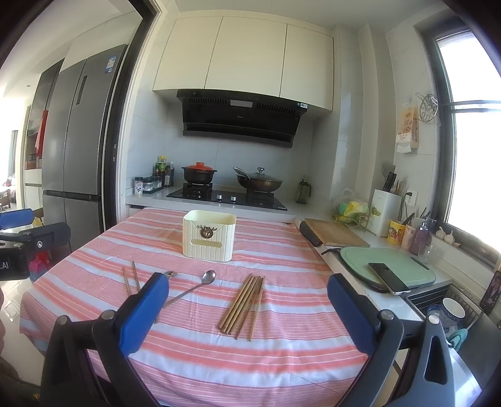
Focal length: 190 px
how wide is the red-lidded pot, more than 0.4 metres?
=> Nope
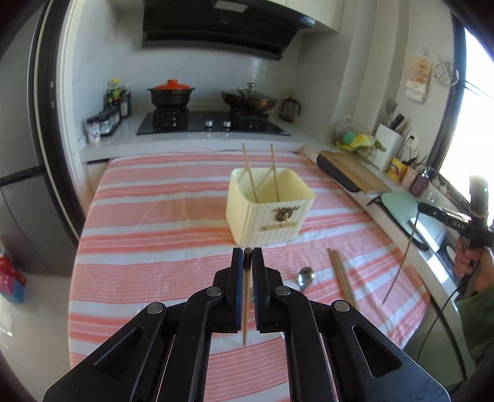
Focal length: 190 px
how wide is the white ribbed utensil box, more than 0.077 metres?
=> Yep
